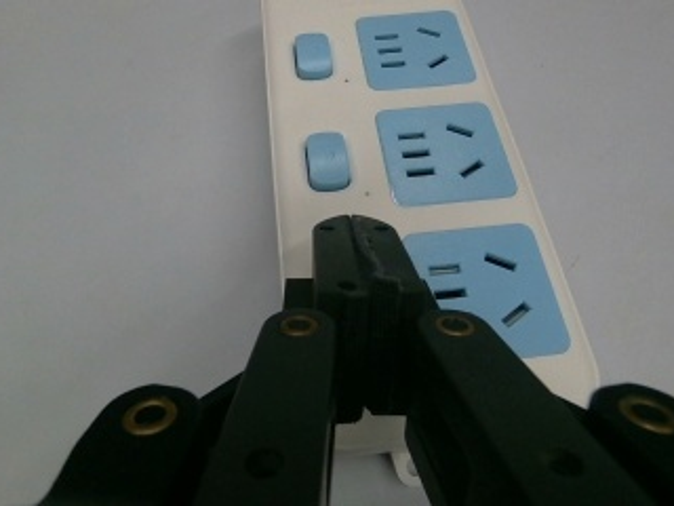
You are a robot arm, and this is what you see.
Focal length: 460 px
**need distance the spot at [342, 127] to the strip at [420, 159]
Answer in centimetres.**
2.5 centimetres

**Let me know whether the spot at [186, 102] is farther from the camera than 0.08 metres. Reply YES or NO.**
YES

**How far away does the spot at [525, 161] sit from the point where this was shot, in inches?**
6.5 inches

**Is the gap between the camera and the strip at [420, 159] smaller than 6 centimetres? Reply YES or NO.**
NO

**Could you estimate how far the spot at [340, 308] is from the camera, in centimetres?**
7.8 centimetres

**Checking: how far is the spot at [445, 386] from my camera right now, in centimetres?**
6.6 centimetres

